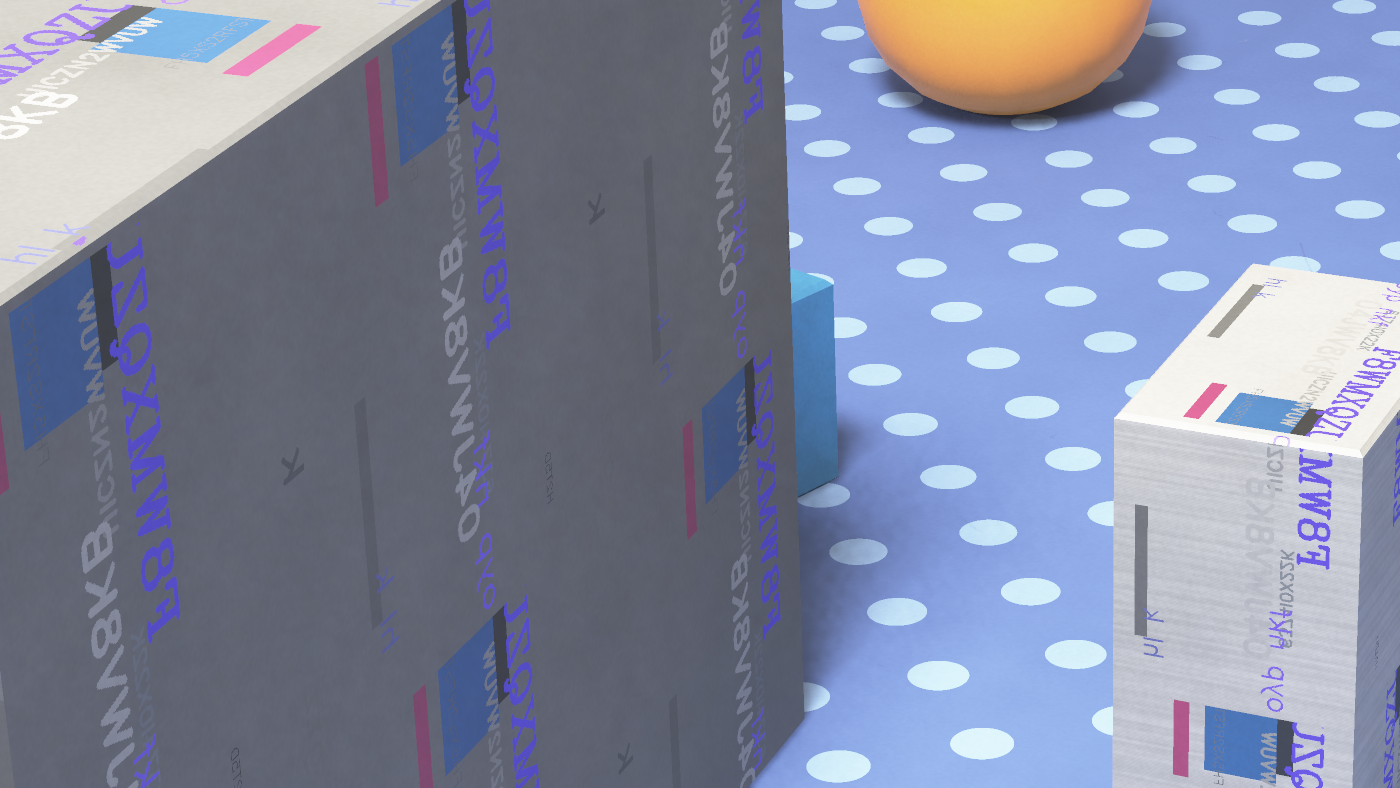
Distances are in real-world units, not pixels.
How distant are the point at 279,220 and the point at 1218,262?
0.392 meters

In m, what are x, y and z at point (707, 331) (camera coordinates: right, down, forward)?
(0.001, -0.009, 0.608)

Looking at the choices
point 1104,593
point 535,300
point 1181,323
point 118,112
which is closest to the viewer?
point 118,112

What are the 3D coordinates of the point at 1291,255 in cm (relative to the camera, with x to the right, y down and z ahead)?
(12.2, -2.9, 84.1)

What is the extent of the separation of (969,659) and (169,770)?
23.9cm

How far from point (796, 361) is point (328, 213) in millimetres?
250

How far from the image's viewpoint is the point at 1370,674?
605 millimetres

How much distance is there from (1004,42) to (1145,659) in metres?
0.300

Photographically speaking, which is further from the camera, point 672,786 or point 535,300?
point 672,786

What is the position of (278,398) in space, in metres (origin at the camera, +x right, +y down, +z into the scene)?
(-0.050, 0.001, 0.486)

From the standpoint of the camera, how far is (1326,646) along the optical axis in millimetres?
598

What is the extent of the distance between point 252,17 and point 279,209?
0.120 feet

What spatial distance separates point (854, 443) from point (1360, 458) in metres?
0.195

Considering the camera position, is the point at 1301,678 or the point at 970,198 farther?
the point at 970,198

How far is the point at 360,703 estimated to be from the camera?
0.517 metres

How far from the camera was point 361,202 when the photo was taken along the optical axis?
1.638 feet

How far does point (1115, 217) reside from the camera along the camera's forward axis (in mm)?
864

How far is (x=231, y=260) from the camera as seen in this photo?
1.546 ft

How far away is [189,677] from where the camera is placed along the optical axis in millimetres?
475

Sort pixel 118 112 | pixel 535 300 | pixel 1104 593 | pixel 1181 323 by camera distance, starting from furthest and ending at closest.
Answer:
pixel 1181 323 > pixel 1104 593 > pixel 535 300 > pixel 118 112

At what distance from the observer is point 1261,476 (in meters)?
0.591

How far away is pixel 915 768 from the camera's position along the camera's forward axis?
0.654 metres
